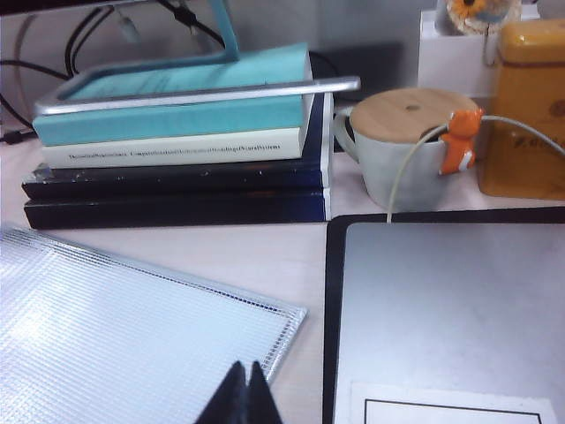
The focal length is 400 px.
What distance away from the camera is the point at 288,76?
39.1 centimetres

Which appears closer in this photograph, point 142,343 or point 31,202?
point 142,343

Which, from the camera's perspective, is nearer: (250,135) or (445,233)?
(445,233)

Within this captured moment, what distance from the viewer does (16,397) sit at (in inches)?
9.57

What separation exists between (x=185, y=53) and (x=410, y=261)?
39.8 cm

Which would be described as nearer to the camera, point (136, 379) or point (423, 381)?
point (423, 381)

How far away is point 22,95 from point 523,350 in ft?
2.27

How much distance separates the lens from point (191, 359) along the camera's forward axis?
0.828ft

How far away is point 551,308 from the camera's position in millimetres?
222

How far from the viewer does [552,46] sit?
0.923ft

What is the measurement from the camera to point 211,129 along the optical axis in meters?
0.36

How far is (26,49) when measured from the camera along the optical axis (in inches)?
21.87

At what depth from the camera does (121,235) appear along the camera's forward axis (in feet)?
1.22

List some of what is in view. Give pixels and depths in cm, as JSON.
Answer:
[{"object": "laptop", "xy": [441, 308], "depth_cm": 23.1}]

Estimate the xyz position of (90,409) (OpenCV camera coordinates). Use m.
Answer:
(-0.114, 0.115, 0.232)

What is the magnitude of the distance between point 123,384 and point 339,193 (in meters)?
0.24

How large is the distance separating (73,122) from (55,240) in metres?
0.11

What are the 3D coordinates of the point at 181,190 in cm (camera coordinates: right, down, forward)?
(-9.7, -1.9, 36.7)
